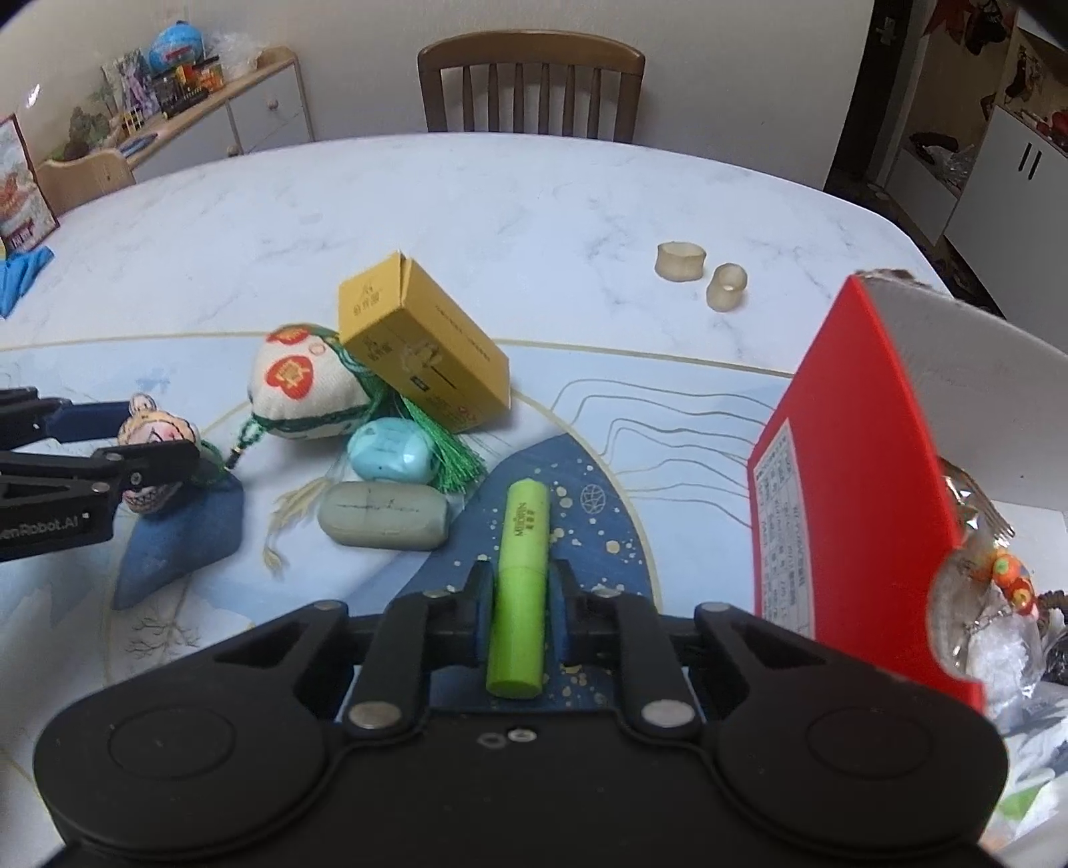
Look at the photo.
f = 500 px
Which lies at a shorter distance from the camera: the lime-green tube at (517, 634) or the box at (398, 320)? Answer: lime-green tube
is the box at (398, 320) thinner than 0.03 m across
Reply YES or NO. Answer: NO
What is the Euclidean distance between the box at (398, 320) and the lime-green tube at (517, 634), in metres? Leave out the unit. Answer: 0.110
